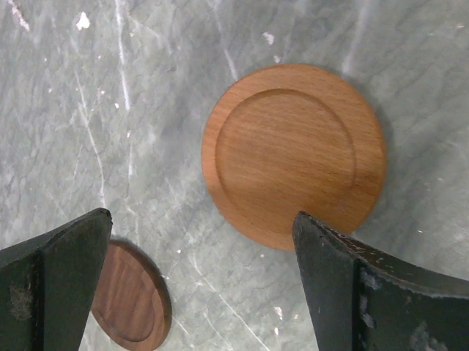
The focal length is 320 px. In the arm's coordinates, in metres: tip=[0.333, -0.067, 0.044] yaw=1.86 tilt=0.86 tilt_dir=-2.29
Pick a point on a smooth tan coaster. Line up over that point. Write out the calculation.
Smooth tan coaster: pixel (294, 155)
Spot straight below the gripper: (228, 202)
Gap right in the picture ≈ 0.035 m
Gap up in the picture ≈ 0.028 m
Picture right, in the arm's axes = (cos(yaw), sin(yaw)) = (cos(1.86), sin(1.86)) = (-0.285, 0.958)
Picture up, in the arm's axes = (-sin(yaw), cos(yaw)) = (-0.958, -0.285)
Move = gap right × picture right + gap up × picture up = 0.035 × (-0.285, 0.958) + 0.028 × (-0.958, -0.285) = (-0.037, 0.026) m
Goal = tip + move = (0.333, -0.067) + (-0.037, 0.026) = (0.296, -0.041) m
Distance to move = √((-0.037)² + 0.026²) = 0.045 m
Lined up already (within 0.02 m)? 0.045 ≥ 0.02, so no
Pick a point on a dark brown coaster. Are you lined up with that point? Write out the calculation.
Dark brown coaster: pixel (134, 303)
Spot straight below the gripper: (228, 202)
Gap right in the picture ≈ -0.079 m
Gap up in the picture ≈ -0.090 m
Picture right, in the arm's axes = (cos(yaw), sin(yaw)) = (cos(1.86), sin(1.86)) = (-0.285, 0.958)
Picture up, in the arm's axes = (-sin(yaw), cos(yaw)) = (-0.958, -0.285)
Move = gap right × picture right + gap up × picture up = -0.079 × (-0.285, 0.958) + (-0.090) × (-0.958, -0.285) = (0.109, -0.050) m
Goal = tip + move = (0.333, -0.067) + (0.109, -0.050) = (0.442, -0.117) m
Distance to move = √(0.109² + (-0.050)²) = 0.120 m
Lined up (within 0.02 m)? 0.120 ≥ 0.02, so no
